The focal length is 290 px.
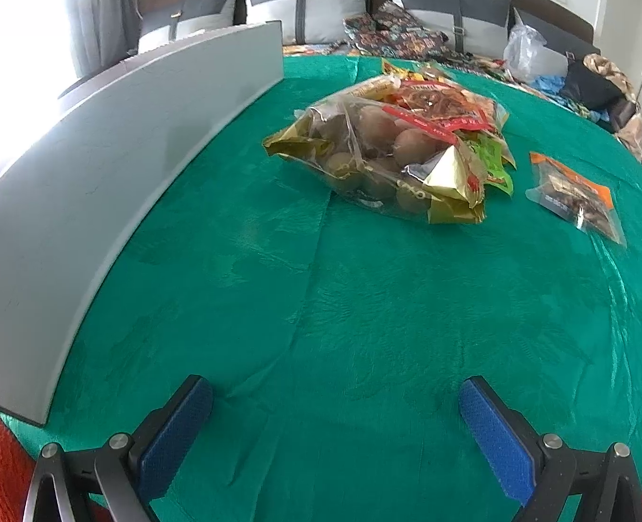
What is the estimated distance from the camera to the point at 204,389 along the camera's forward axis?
0.098m

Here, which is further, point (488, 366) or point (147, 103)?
point (147, 103)

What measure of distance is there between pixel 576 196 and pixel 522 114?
257 mm

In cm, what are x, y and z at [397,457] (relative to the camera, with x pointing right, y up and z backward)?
(2.8, -7.1, -8.6)

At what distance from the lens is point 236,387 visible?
106 millimetres

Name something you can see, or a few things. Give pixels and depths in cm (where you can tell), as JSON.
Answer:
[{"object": "long grey box", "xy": [108, 158], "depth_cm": 13.3}, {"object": "orange-topped clear packet", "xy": [576, 196]}]

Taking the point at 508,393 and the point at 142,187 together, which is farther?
the point at 142,187

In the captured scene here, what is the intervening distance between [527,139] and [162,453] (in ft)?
1.328

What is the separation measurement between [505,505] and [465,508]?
0.019 metres

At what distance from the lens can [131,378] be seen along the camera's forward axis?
107 millimetres

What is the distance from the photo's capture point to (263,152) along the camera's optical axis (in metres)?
0.219

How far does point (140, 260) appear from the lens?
0.501 feet

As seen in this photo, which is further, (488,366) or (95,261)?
(95,261)

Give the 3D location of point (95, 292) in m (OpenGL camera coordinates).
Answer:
(-0.138, -0.014, -0.138)

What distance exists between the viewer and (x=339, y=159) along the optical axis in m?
0.153

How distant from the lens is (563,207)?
0.167 metres

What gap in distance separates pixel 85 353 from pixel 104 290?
41 millimetres

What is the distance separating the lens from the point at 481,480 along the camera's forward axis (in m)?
0.075
